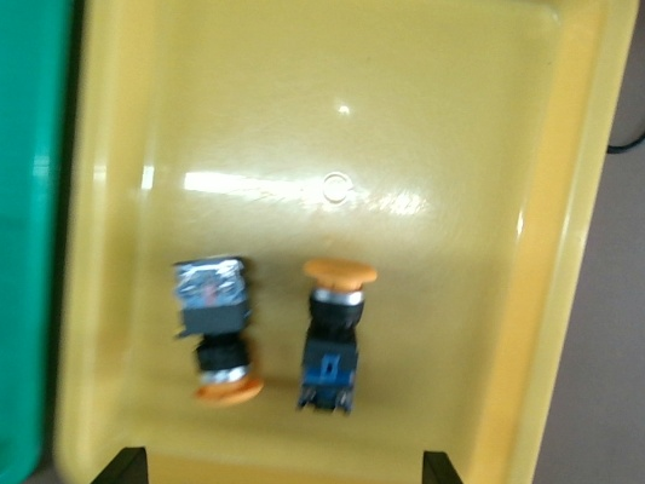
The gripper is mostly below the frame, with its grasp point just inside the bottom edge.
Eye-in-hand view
- Tell me whether the jaws would still fall short of the yellow tray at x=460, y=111 once pushed 26 centimeters along their axis. Answer yes or no.
= No
- Relative to my fingertips, how far to the side is the yellow tray in centimetres?
= right: 9.0
